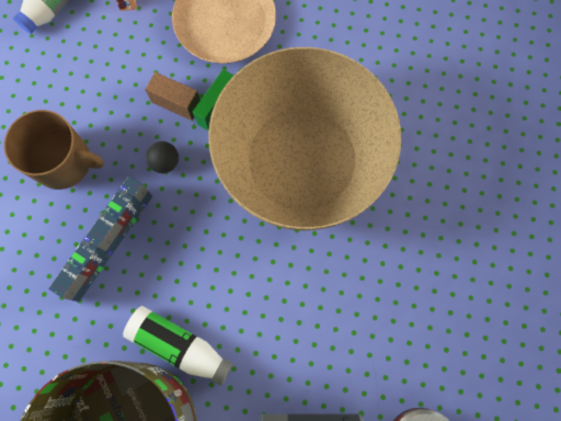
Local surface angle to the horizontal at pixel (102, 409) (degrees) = 0
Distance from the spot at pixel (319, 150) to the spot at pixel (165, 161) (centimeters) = 20
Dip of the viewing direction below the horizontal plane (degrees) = 77
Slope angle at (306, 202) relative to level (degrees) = 0
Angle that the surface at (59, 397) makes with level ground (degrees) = 88
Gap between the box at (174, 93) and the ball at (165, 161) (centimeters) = 5
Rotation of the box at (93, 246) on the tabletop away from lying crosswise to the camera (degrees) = 58
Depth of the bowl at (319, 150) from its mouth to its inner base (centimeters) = 9
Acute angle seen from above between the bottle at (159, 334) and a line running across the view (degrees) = 28
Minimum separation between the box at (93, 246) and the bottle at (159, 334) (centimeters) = 8
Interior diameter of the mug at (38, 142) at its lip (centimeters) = 8
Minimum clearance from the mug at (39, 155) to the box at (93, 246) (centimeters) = 4
